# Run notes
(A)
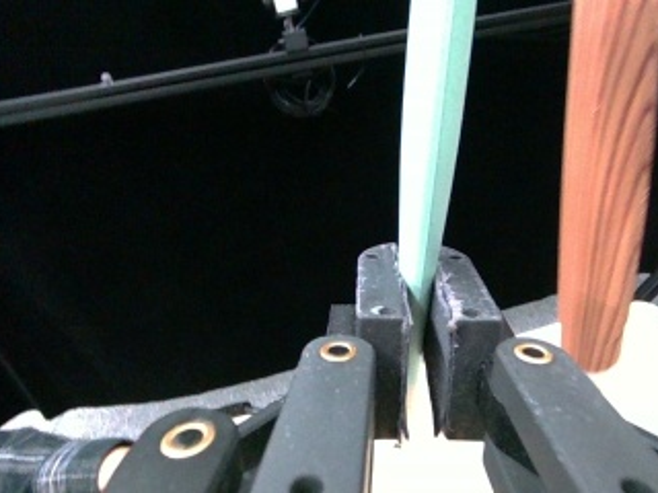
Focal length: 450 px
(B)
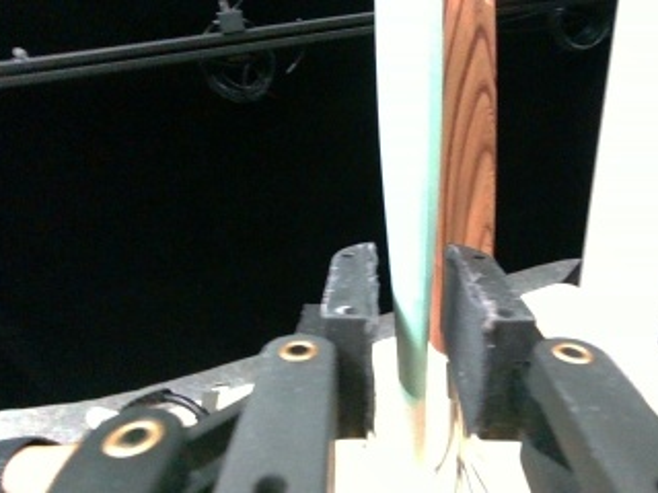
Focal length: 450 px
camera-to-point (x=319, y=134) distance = 105.5 cm
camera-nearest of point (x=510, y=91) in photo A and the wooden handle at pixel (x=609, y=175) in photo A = the wooden handle at pixel (x=609, y=175) in photo A
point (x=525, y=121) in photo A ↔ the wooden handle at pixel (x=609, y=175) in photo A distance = 108.8 cm
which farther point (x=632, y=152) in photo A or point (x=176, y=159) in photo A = point (x=176, y=159) in photo A
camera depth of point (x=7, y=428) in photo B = 119.1 cm
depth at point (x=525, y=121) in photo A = 105.3 cm
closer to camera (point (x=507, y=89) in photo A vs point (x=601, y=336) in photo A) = point (x=601, y=336) in photo A
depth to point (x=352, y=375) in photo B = 8.1 cm
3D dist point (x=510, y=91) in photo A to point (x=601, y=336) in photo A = 104.6 cm
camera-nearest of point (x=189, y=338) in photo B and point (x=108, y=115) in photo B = point (x=108, y=115) in photo B
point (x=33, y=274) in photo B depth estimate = 108.0 cm
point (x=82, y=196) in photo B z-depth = 101.6 cm
